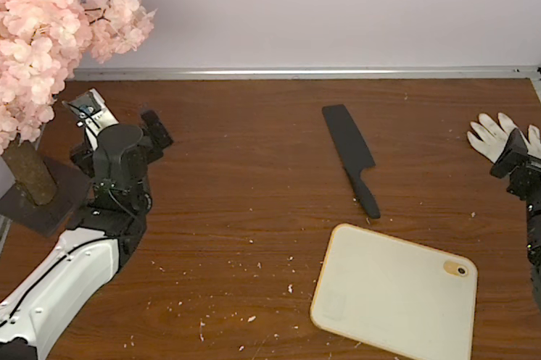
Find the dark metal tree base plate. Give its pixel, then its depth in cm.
(15, 206), 102.4 cm
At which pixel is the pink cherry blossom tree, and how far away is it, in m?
(6, 0), 0.652 m
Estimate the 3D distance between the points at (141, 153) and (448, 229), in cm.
60.9
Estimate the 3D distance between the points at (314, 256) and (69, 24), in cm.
56.6
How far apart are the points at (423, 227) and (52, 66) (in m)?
0.702
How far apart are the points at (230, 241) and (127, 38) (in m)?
0.415
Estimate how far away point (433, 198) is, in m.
1.032
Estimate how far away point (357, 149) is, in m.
1.097
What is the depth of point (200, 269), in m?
0.932
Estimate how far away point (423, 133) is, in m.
1.127
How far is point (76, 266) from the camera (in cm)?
55.1
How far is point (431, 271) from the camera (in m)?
0.920
